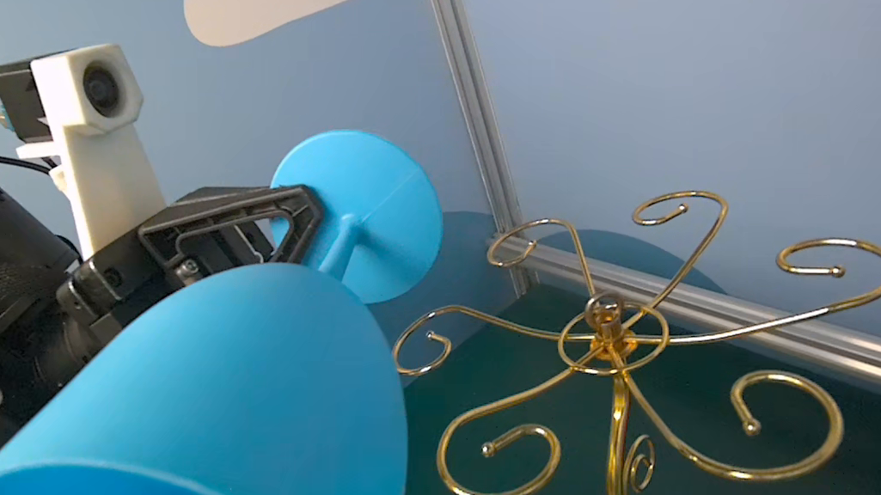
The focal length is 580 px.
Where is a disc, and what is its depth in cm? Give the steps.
Location: (375, 188)
Edge pixels: (329, 132), (399, 295)
Size in pixels = √((399 − 329)² + (295 − 132)²) = 177 px
Physical size ≈ 7.4 cm
Distance = focal length × physical size / size in pixels = 580 × 7.4 / 177 = 24.2 cm
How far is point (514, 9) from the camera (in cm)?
77.9
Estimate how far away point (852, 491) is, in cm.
52.8
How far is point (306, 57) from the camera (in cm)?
78.0
